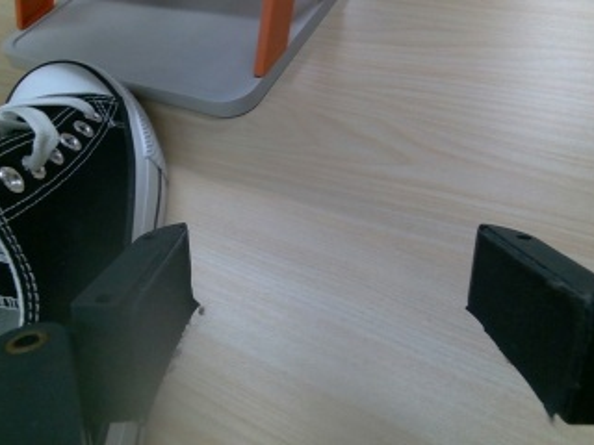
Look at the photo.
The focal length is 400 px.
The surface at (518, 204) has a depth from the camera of 0.205 metres.
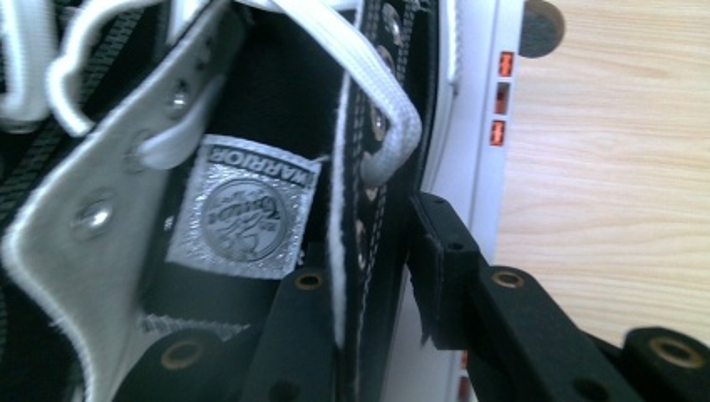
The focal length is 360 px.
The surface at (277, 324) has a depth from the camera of 0.062 metres.
